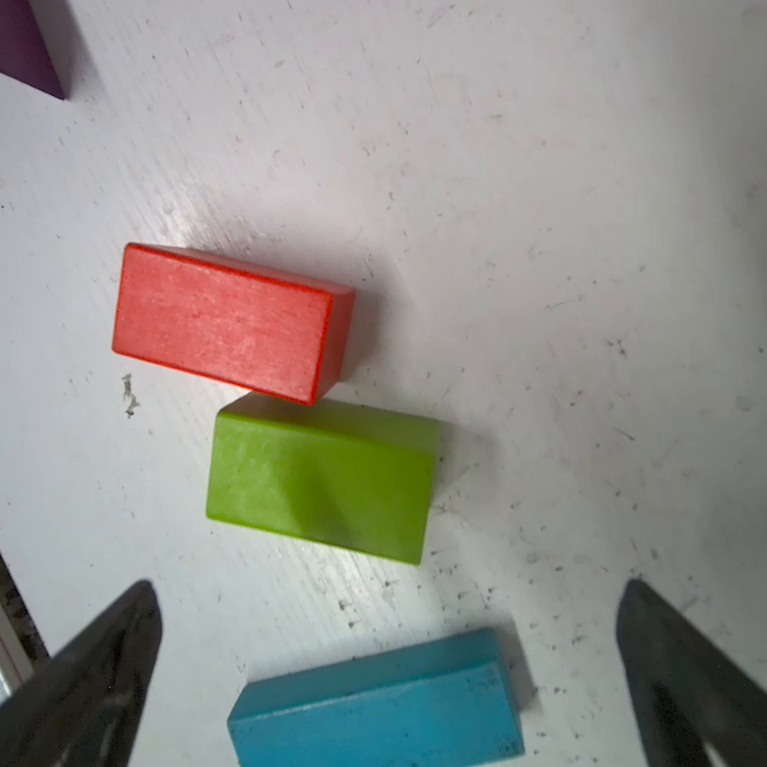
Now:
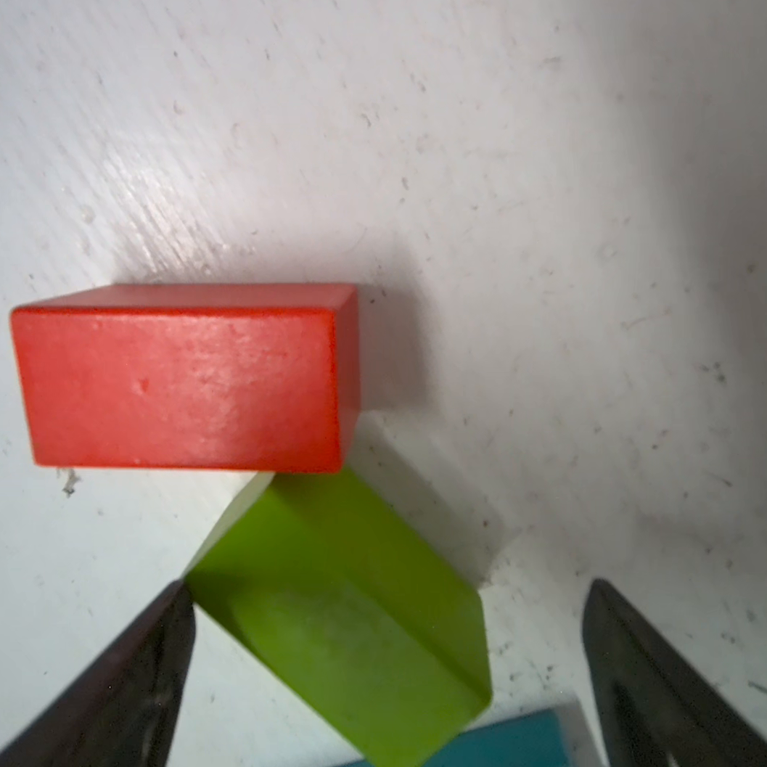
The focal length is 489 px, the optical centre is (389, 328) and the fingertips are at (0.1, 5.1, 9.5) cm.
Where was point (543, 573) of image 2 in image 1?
[486, 505]
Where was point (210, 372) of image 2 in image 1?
[243, 315]
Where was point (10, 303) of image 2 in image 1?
[110, 261]
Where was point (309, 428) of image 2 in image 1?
[301, 368]
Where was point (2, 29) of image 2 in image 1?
[128, 82]
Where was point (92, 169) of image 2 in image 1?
[175, 177]
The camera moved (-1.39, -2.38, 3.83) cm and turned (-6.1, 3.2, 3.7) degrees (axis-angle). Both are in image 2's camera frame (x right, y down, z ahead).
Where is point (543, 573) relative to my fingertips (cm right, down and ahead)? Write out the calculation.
In image 1: (486, 505)
Lens distortion: small
With the camera's turn undone = (486, 505) rotated by (6.1, -3.2, -3.7) degrees = (464, 441)
Parallax in y = 441 - 573 = -132 px
Pixels from centre = 441 - 328 = 113 px
Depth = (focal length · move down - pixels from centre · move ahead) / parallax = (489 · (-2.38) - 113 · 3.83) / (-132) = (-1163.82 - 432.79) / (-132) = -1596.61 / (-132) = 12.1 cm
Right of the camera ≈ 3.8 cm
Down from the camera ≈ 5.6 cm
From the fingertips = (right, down, depth) - fingertips = (3.8, 5.6, 12.1) - (0.1, 5.1, 9.5) = (3.7, 0.5, 2.6) cm
Between the fingers? no
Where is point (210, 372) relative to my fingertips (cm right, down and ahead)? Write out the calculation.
In image 1: (243, 315)
Lens distortion: small
With the camera's turn undone = (243, 315) rotated by (6.1, -3.2, -3.7) degrees = (209, 272)
Parallax in y = 272 - 372 = -100 px
Pixels from centre = 272 - 328 = -56 px
Depth = (focal length · move down - pixels from centre · move ahead) / parallax = (489 · (-2.38) - (-56) · 3.83) / (-100) = (-1163.82 - (-214.48)) / (-100) = -949.34 / (-100) = 9.5 cm
Right of the camera = (x - centre x) · depth / focal length = (210 - 389) · 9.5 / 489 = -3.5 cm
Down from the camera = (y - centre y) · depth / focal length = (372 - 328) · 9.5 / 489 = 0.9 cm
From the fingertips = (right, down, depth) - fingertips = (-3.5, 0.9, 9.5) - (0.1, 5.1, 9.5) = (-3.6, -4.2, 0.0) cm
Between the fingers? no
